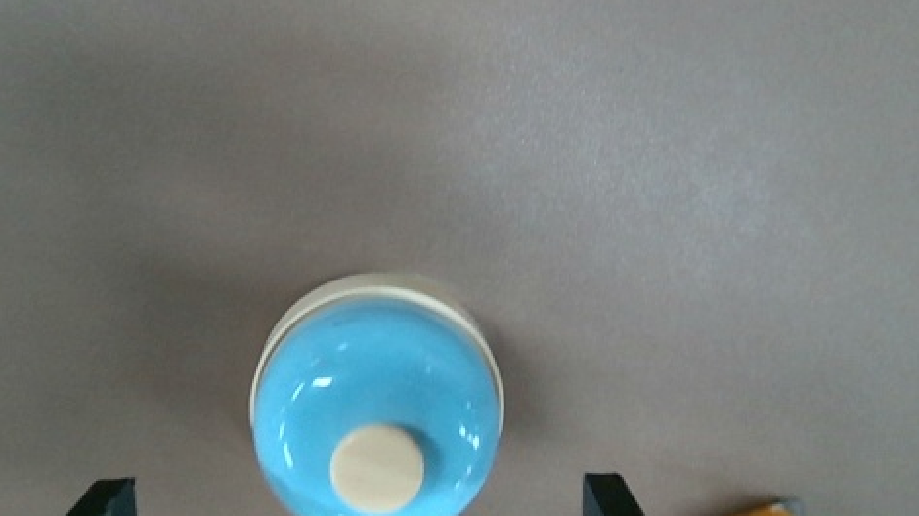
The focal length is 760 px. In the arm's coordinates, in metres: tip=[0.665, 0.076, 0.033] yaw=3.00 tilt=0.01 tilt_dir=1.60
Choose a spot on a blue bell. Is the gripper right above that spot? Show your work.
Blue bell: at (378, 409)
Going straight down, the gripper lands at: (359, 489)
Offset right in the picture ≈ 0.005 m
Offset up in the picture ≈ 0.018 m
Picture right, in the arm's axes = (cos(yaw), sin(yaw)) = (cos(3.00), sin(3.00)) = (-0.990, 0.141)
Picture up, in the arm's axes = (-sin(yaw), cos(yaw)) = (-0.141, -0.990)
Move = offset right × picture right + offset up × picture up = 0.005 × (-0.990, 0.141) + 0.018 × (-0.141, -0.990) = (-0.007, -0.017) m
New position = tip + move = (0.665, 0.076) + (-0.007, -0.017) = (0.658, 0.059) m
Distance to move = √((-0.007)² + (-0.017)²) = 0.018 m
Lined up (within 0.02 m)? 0.018 < 0.02, so yes
